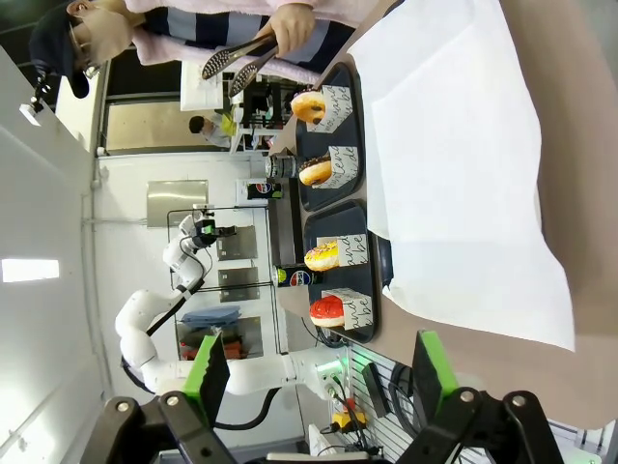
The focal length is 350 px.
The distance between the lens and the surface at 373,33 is 0.5 m.
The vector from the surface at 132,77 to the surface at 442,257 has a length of 4.5 m.
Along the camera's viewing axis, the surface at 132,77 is 3.6 m out.
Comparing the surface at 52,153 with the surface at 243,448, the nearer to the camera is the surface at 52,153.
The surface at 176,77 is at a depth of 3.8 m.
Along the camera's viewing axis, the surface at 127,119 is 3.7 m out.
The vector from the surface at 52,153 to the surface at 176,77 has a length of 1.8 m.
